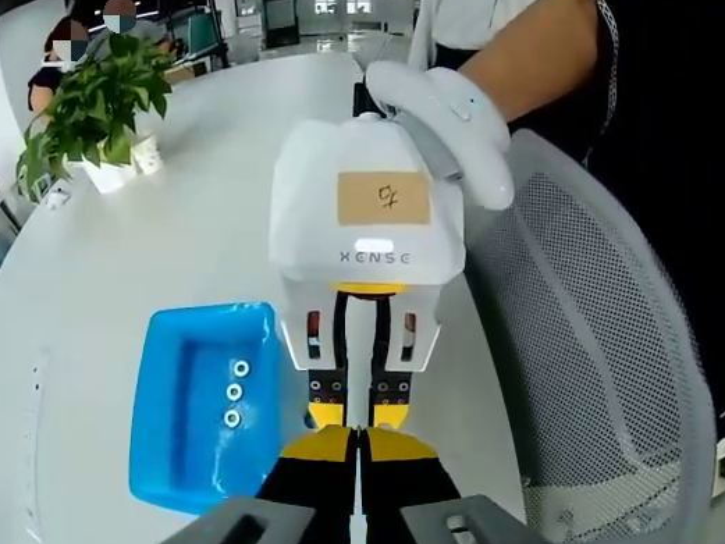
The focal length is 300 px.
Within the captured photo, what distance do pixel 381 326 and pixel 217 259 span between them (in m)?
0.250

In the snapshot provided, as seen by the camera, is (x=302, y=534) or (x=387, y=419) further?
(x=387, y=419)

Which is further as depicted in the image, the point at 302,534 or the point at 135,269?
the point at 135,269

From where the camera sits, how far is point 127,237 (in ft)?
1.163

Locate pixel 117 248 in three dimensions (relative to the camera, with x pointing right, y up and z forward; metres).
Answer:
(-0.380, 0.046, 0.340)

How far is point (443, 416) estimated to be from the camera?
21.8cm

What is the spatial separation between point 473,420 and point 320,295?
177 millimetres

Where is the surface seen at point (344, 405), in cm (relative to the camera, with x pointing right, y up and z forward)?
(-1.0, -7.6, 15.6)

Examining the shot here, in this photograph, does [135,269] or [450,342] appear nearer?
[450,342]

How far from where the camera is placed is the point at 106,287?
0.964 feet

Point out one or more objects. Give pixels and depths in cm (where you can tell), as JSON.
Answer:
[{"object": "blue container", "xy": [184, 441], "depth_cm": 18.9}, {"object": "grey mesh chair", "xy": [589, 379]}]

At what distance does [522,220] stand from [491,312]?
0.109 m

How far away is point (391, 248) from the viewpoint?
0.077m

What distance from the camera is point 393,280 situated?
8.2cm

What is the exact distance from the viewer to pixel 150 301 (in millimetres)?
283

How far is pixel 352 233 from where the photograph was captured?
76mm

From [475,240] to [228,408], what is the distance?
12.79 inches

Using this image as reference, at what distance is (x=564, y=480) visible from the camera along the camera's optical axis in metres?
0.160
